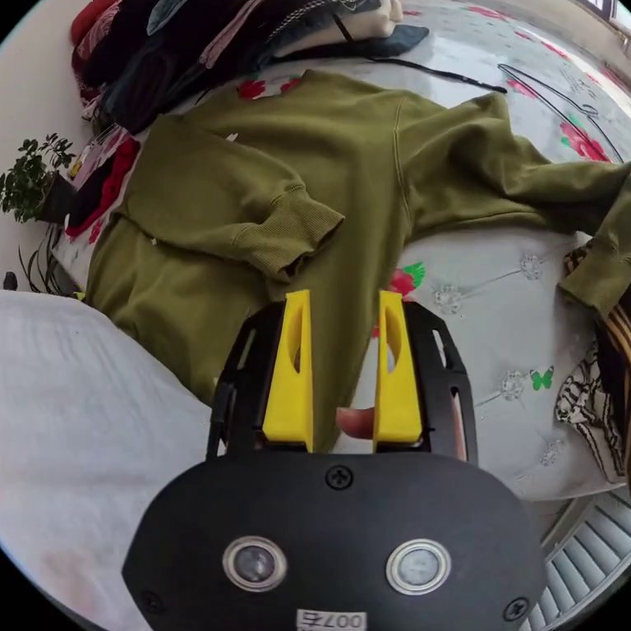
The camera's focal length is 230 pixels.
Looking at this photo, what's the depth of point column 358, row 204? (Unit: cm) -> 26.6cm
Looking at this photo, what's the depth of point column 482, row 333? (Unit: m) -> 0.230m
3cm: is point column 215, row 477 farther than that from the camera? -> yep
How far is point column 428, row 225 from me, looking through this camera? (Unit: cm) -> 25.6cm
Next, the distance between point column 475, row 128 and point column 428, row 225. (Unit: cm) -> 15.3cm
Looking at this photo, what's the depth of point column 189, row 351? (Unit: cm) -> 30.8cm
